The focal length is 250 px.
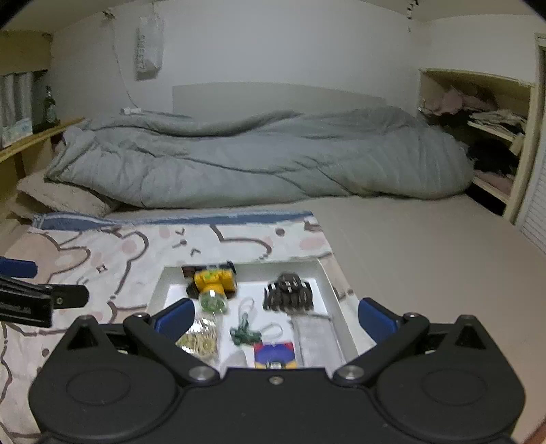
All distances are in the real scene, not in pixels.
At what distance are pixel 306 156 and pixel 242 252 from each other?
44.6cm

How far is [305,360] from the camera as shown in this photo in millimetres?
336

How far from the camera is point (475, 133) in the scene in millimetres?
961

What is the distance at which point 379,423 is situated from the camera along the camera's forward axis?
0.124 ft

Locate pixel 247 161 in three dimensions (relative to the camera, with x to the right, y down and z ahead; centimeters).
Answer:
(-10.4, -25.7, 83.3)

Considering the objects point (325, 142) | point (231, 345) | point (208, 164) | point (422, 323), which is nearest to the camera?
point (422, 323)

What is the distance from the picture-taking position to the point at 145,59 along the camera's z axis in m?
0.872

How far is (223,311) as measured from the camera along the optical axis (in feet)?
1.437

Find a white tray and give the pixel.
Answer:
(329, 278)

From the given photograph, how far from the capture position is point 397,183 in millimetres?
879

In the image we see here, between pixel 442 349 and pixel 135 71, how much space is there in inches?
58.71

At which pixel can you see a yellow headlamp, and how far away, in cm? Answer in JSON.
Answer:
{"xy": [215, 281], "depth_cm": 43.4}

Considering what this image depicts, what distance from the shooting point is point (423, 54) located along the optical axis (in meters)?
1.050

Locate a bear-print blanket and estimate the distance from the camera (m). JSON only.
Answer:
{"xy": [112, 252], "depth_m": 0.552}

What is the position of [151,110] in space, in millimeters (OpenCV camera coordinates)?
(-663, -665, 1091)

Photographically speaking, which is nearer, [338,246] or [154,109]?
[338,246]

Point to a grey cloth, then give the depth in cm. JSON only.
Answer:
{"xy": [315, 338], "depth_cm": 36.9}

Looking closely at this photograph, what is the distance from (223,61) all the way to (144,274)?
3.590ft

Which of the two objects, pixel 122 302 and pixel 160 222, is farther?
pixel 160 222

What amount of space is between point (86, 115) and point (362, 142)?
4.760ft

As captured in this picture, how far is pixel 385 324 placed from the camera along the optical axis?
98 mm
